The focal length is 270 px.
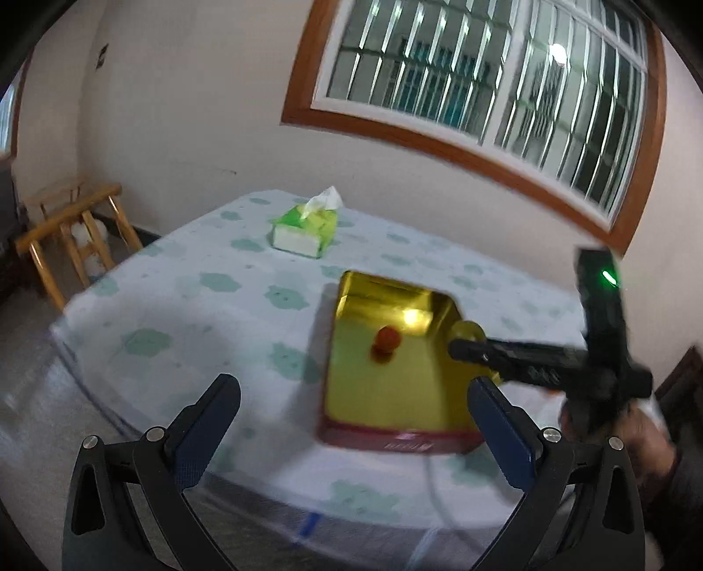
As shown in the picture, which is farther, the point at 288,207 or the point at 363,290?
the point at 288,207

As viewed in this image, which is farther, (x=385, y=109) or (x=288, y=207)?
(x=385, y=109)

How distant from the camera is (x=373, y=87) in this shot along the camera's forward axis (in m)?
0.880

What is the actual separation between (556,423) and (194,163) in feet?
4.943

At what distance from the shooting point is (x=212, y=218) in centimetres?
52.9

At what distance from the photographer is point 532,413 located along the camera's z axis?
29.4cm

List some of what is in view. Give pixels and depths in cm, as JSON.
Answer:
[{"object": "cloth-covered table", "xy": [197, 307], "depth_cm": 31.7}]

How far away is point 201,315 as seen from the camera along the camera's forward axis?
0.308 m

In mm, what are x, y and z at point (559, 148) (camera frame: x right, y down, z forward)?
(905, -654, 785)

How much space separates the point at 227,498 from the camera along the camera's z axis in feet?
0.512

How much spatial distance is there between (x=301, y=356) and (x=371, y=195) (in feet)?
2.514

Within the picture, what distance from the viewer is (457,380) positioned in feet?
1.063

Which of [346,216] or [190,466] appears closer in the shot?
[190,466]

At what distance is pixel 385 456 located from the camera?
22.5 cm

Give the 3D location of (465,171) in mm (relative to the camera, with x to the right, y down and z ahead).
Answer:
(385, -431, 796)

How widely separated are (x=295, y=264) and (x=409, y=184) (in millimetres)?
611

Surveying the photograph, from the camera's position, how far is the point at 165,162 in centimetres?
102.1

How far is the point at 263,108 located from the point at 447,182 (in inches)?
29.72
